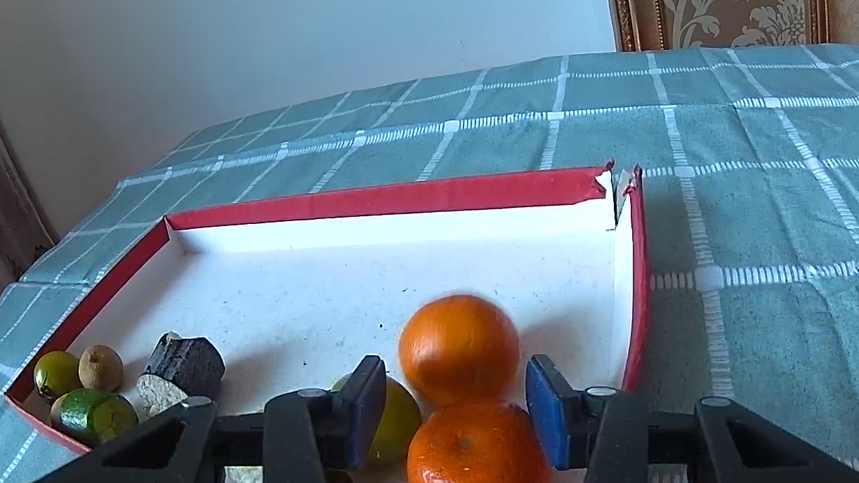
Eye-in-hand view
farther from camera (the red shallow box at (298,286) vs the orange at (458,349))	red shallow box
